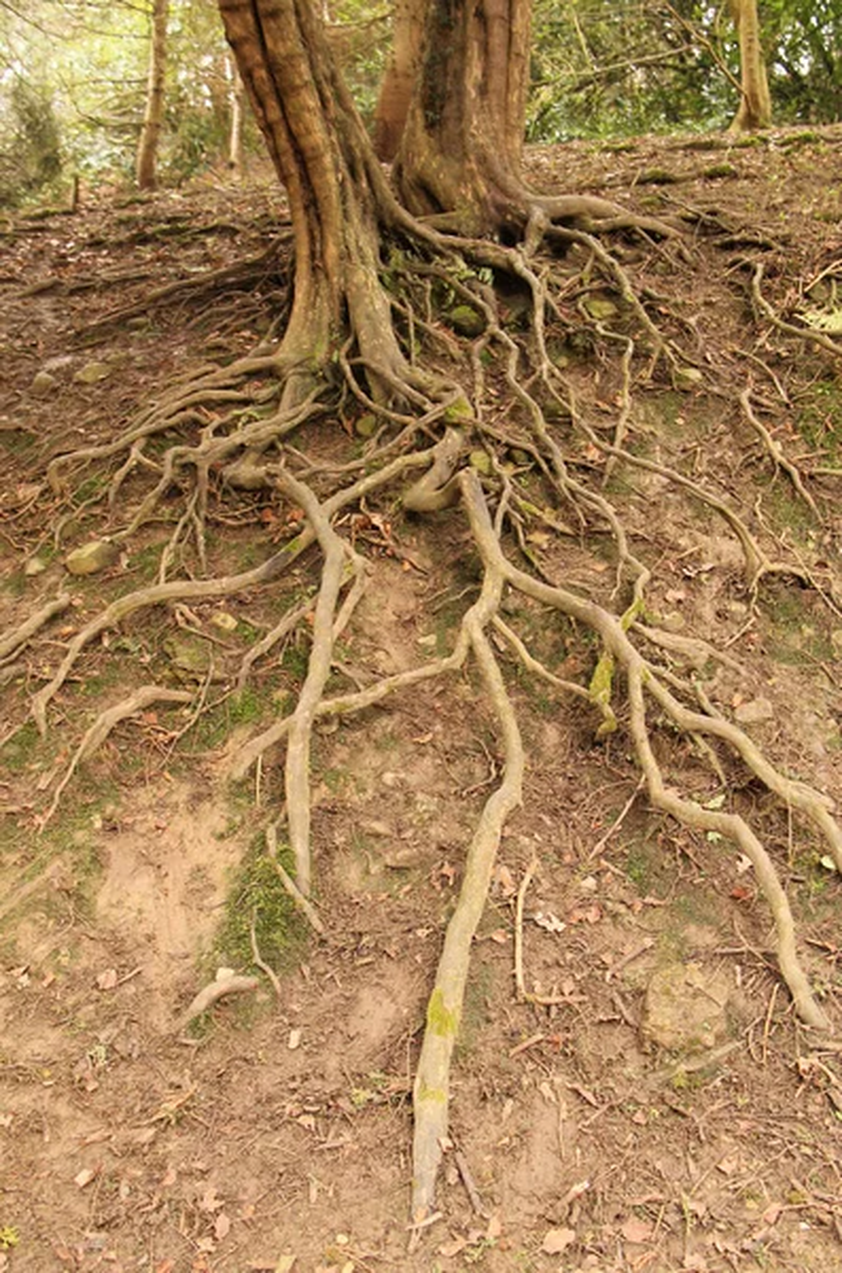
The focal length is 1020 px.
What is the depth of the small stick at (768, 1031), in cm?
395.0
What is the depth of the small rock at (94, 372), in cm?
705.5
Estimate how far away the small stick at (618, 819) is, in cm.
453.5
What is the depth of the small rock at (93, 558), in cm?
548.2
